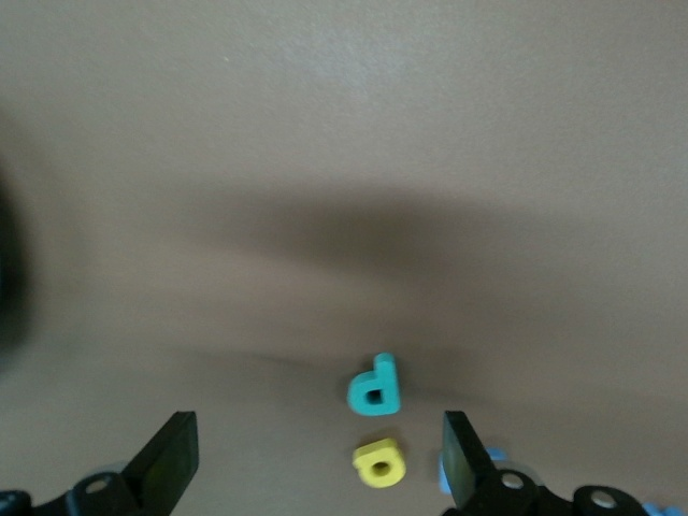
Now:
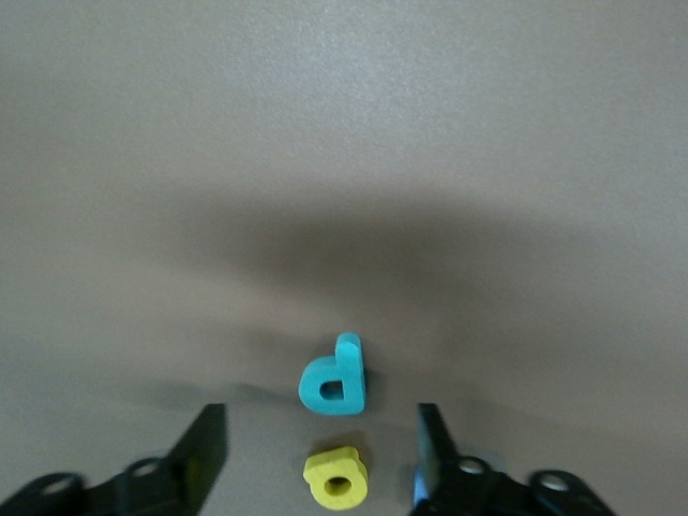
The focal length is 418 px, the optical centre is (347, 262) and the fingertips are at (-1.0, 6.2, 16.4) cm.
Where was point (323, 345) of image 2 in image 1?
[364, 362]
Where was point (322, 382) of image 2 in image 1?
[365, 392]
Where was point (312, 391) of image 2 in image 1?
[357, 399]
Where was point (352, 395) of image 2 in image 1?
[389, 400]
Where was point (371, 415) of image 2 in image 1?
[406, 412]
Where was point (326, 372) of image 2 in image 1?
[368, 384]
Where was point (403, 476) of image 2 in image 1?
[433, 458]
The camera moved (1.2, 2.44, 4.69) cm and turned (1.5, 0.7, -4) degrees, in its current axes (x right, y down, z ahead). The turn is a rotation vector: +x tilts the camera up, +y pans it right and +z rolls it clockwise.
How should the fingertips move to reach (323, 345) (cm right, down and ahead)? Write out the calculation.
In image 1: (364, 362)
Lens distortion: small
With the camera's turn undone = (364, 362) rotated by (-1.5, -0.7, 4) degrees = (352, 374)
Parallax in x = 352 − 323 = 29 px
Pixels from centre = 352 − 347 = 5 px
Depth = (focal length × move right − pixels from centre × move ahead) / parallax = (418 × 1.2 − 5 × 4.69) / 29 = (501.6 − 23.45) / 29 = 478.15 / 29 = 16.5 cm
Right of the camera = (x − centre x) × depth / focal length = (323 − 347) × 16.5 / 418 = -0.9 cm
Down from the camera = (y − centre y) × depth / focal length = (345 − 262) × 16.5 / 418 = 3.3 cm
From the fingertips = (right, down, depth) − fingertips = (-0.9, 3.3, 16.5) − (-1.0, 6.2, 16.4) = (0.1, -2.9, 0.1) cm
If I closed now, would that point be between the fingertips? no
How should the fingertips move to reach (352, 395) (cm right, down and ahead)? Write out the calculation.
In image 1: (389, 400)
Lens distortion: small
With the camera's turn undone = (389, 400) rotated by (-1.5, -0.7, 4) degrees = (374, 415)
Parallax in x = 374 − 352 = 22 px
Pixels from centre = 374 − 347 = 27 px
Depth = (focal length × move right − pixels from centre × move ahead) / parallax = (418 × 1.2 − 27 × 4.69) / 22 = (501.6 − 126.63) / 22 = 374.97 / 22 = 17.0 cm
Right of the camera = (x − centre x) × depth / focal length = (352 − 347) × 17.0 / 418 = 0.2 cm
Down from the camera = (y − centre y) × depth / focal length = (395 − 262) × 17.0 / 418 = 5.4 cm
From the fingertips = (right, down, depth) − fingertips = (0.2, 5.4, 17.0) − (-1.0, 6.2, 16.4) = (1.2, -0.8, 0.6) cm
If I closed now, would that point be between the fingertips? maybe
